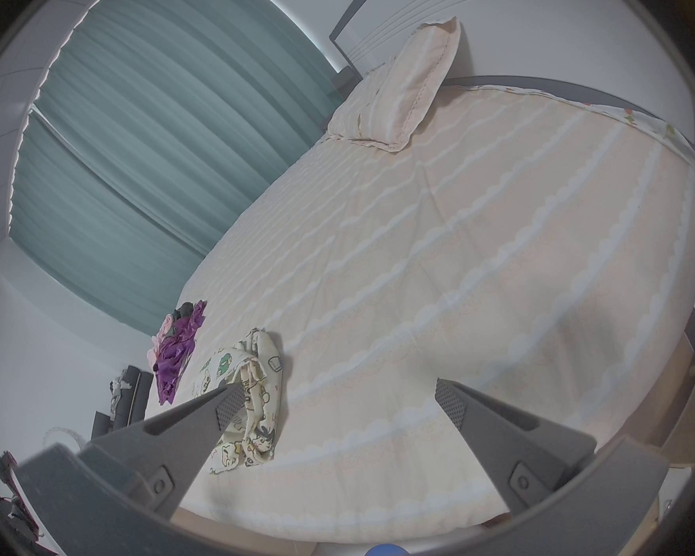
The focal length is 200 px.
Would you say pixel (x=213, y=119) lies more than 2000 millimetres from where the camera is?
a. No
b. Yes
a

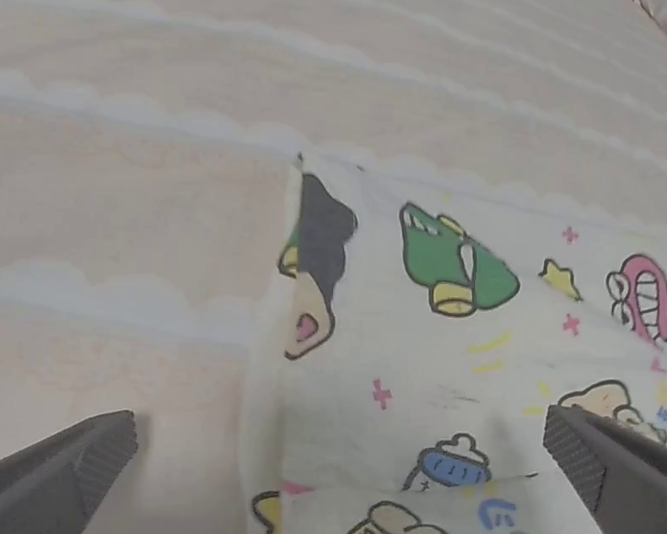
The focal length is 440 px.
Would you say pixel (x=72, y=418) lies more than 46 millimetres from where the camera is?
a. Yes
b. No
a

